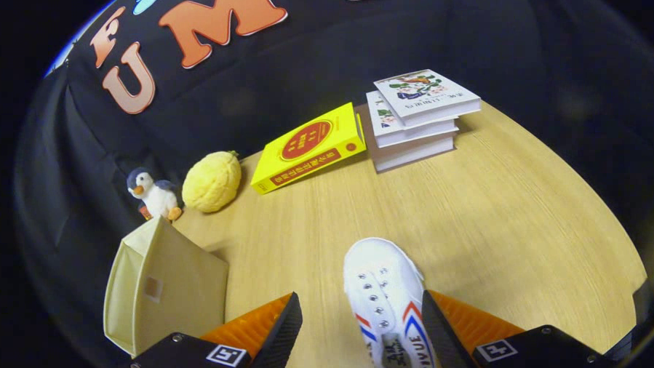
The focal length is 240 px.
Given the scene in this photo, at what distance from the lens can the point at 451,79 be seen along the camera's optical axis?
598mm

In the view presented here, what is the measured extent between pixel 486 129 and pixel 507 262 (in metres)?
0.321

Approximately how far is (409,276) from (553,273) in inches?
7.04

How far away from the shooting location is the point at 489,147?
354 millimetres

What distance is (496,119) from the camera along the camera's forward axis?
398mm

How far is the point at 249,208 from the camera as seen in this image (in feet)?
1.729

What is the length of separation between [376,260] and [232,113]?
70.7cm

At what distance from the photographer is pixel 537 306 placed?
141mm

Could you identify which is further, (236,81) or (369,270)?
(236,81)

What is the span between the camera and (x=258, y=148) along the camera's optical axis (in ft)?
2.658

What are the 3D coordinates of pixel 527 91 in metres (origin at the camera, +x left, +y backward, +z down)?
(-0.672, -0.548, -0.396)

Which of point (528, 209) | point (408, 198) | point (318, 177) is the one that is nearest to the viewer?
point (528, 209)

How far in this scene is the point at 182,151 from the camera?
822 millimetres

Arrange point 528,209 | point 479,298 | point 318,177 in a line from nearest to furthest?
point 479,298 → point 528,209 → point 318,177

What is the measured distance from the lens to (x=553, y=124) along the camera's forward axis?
0.597 meters

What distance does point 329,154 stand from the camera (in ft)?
1.519

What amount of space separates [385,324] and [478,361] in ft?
0.480

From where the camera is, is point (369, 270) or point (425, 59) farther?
point (425, 59)

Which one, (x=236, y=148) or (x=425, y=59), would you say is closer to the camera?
(x=425, y=59)

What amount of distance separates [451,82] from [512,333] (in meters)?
0.495

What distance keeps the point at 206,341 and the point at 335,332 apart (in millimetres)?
210

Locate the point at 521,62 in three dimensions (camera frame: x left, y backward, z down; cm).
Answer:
(-60.9, -48.4, -48.5)

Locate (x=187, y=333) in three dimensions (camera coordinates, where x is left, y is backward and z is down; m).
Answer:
(0.212, -0.230, 0.233)
